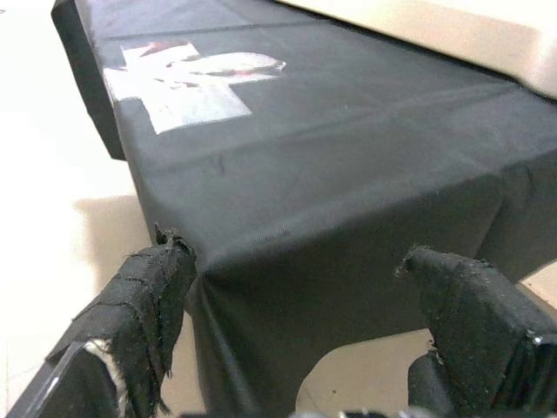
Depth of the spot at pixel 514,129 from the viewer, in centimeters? Roughly 20.7 cm from the viewpoint.
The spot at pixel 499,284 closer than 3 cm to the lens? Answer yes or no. No.
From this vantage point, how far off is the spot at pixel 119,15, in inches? 13.0 in, roughly.
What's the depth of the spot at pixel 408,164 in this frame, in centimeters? The depth is 17.6 cm.
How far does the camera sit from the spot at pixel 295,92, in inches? Roughly 9.0 in from the viewpoint.
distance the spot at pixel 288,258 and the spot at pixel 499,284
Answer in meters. Roughly 0.073 m in a straight line.
